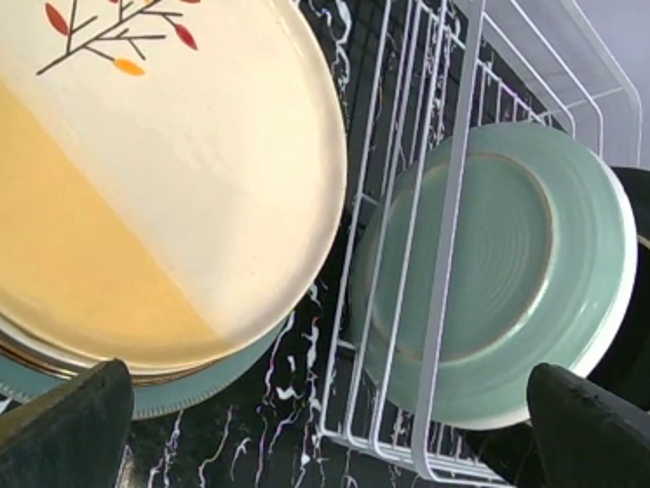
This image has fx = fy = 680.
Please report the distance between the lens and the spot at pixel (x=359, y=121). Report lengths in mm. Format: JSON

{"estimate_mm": 535}

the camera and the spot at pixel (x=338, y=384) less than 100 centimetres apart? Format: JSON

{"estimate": true}

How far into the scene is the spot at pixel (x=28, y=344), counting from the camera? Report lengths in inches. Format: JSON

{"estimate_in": 10.2}

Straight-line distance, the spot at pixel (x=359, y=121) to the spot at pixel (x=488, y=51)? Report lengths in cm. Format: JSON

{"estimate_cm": 23.1}

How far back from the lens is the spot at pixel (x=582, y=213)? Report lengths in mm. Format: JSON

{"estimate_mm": 373}

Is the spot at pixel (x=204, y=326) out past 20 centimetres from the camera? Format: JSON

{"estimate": true}

